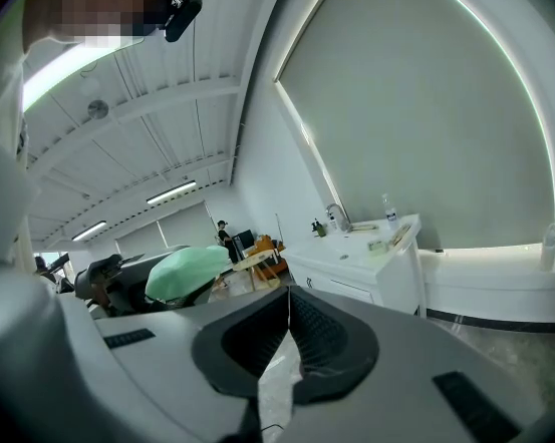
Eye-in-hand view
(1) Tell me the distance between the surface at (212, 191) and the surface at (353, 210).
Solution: Approximately 14 feet.
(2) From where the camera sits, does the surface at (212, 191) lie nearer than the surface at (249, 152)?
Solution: No.
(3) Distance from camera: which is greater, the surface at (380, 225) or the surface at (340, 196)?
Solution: The surface at (340, 196).
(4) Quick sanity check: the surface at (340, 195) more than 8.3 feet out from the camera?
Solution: No.
